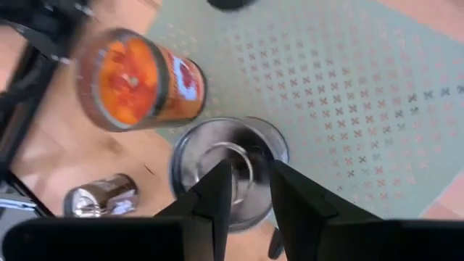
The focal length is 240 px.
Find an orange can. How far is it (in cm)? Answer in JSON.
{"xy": [142, 83], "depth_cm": 18.8}
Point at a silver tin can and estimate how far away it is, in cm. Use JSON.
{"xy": [106, 196], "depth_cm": 36.5}
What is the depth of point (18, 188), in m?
0.515
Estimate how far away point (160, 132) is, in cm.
26.4
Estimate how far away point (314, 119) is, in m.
0.217
